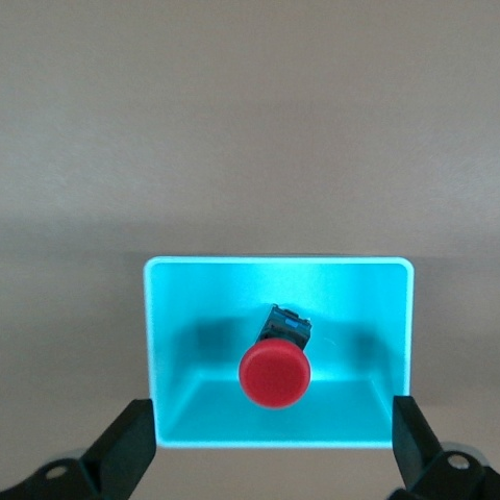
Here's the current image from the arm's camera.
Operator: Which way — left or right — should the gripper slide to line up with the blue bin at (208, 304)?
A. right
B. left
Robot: B
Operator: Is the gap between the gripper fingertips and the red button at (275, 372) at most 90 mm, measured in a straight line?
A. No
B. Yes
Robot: B
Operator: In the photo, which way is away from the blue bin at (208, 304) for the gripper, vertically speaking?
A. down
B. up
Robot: A
